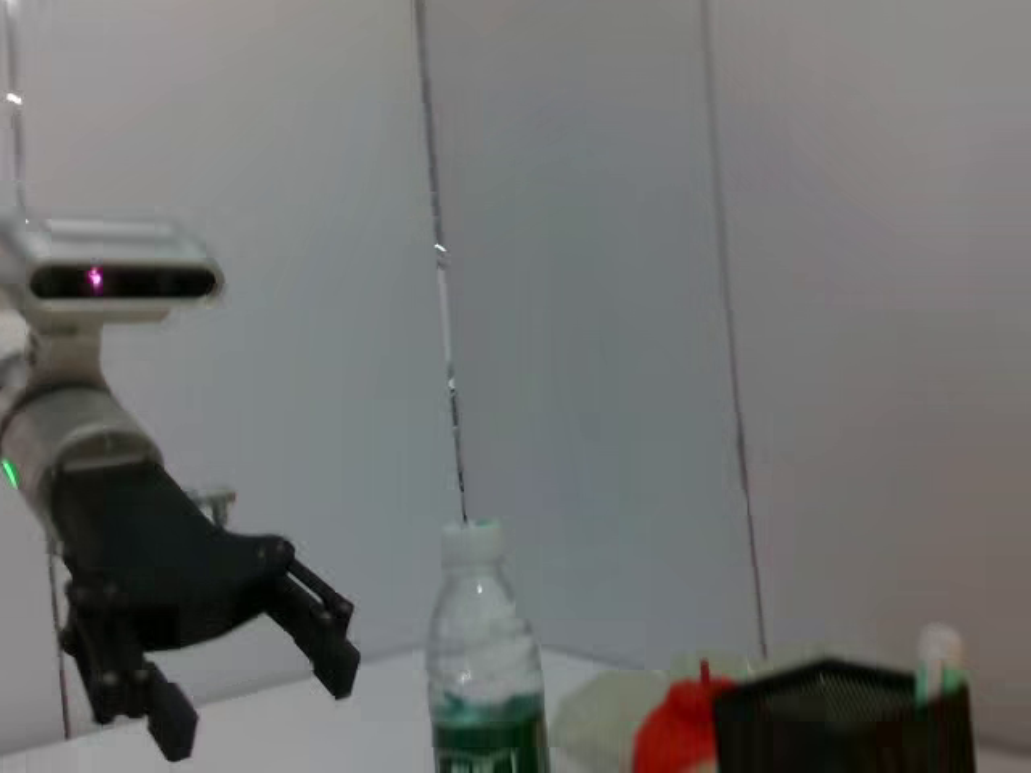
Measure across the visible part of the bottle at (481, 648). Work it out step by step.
Physical size ≈ 5.7 cm
Endpoints: (426, 652), (537, 645)
Apparent size = √((537 − 426)² + (652 − 645)²) = 111 px
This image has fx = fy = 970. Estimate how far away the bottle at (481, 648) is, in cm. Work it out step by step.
Distance = focal length × physical size ÷ apparent size = 970 × 5.7 ÷ 111 = 49.8 cm
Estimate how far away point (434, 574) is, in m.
1.06
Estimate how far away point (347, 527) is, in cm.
100.4
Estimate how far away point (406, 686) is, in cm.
88.8
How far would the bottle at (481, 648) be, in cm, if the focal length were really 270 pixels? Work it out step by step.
Distance = focal length × physical size ÷ apparent size = 270 × 5.7 ÷ 111 = 13.9 cm
